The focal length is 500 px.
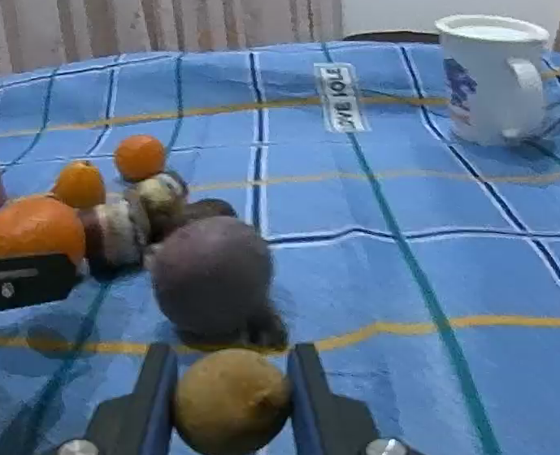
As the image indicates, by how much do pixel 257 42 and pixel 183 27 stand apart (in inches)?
20.55

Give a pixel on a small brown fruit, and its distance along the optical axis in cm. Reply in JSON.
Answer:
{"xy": [232, 402], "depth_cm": 10.0}

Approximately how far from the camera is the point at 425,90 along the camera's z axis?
45.9 centimetres

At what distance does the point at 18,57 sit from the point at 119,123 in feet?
3.469

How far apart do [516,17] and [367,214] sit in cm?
246.2

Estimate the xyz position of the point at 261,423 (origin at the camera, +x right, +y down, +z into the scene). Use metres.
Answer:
(-0.003, 0.042, 0.100)

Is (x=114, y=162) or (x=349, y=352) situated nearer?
(x=349, y=352)

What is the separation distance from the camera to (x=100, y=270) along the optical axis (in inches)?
9.71

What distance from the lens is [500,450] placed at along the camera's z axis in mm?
133

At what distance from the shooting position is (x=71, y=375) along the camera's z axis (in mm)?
178

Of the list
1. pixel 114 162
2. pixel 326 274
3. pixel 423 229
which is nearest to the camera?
pixel 326 274

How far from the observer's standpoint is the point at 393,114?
45.3cm

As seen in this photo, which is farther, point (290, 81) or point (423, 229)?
point (290, 81)

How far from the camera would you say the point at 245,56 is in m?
0.484

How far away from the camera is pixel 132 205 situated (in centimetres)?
24.8

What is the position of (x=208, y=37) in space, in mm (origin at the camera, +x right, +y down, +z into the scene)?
(-267, -740, 1826)

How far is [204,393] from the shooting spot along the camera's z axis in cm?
10.1

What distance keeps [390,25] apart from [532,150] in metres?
2.429
